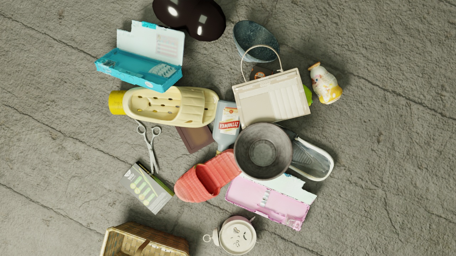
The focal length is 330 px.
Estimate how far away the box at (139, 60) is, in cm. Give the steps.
Edge pixels: (106, 53), (182, 76)
Actual size across the view ≈ 21.1 cm
Size in pixels = √((182 − 106)² + (76 − 53)²) = 79 px
Depth = focal length × actual size / size in pixels = 330 × 21.1 / 79 = 88.1 cm
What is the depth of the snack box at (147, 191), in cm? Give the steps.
Edge pixels: (128, 170), (165, 204)
Actual size across the view ≈ 15.1 cm
Size in pixels = √((165 − 128)² + (204 − 170)²) = 50 px
Depth = focal length × actual size / size in pixels = 330 × 15.1 / 50 = 99.7 cm
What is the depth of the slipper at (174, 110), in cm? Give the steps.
Edge pixels: (122, 102), (216, 108)
Actual size across the view ≈ 24.7 cm
Size in pixels = √((216 − 122)² + (108 − 102)²) = 94 px
Depth = focal length × actual size / size in pixels = 330 × 24.7 / 94 = 86.7 cm
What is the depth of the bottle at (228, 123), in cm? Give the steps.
Edge pixels: (225, 100), (218, 154)
Actual size across the view ≈ 15.0 cm
Size in pixels = √((225 − 218)² + (154 − 100)²) = 54 px
Depth = focal length × actual size / size in pixels = 330 × 15.0 / 54 = 91.7 cm
